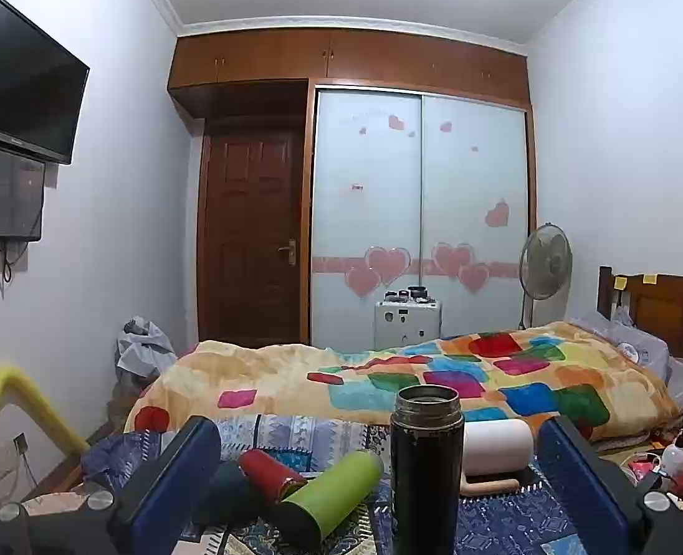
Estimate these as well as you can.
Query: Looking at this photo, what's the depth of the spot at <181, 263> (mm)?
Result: 2875
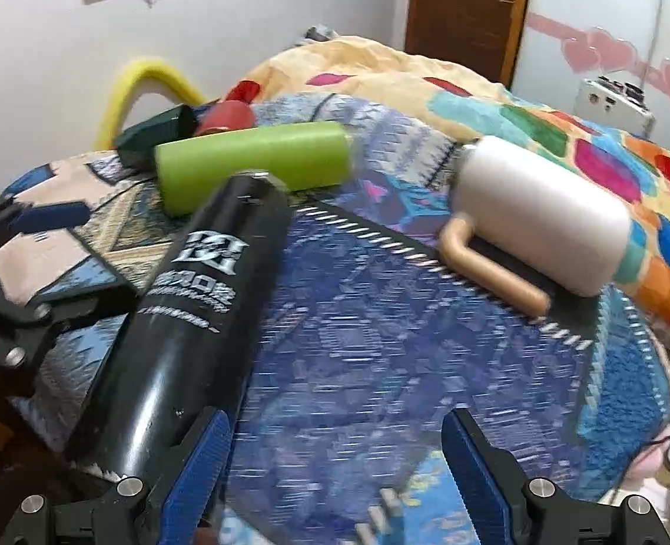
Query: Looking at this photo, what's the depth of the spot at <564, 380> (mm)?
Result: 186
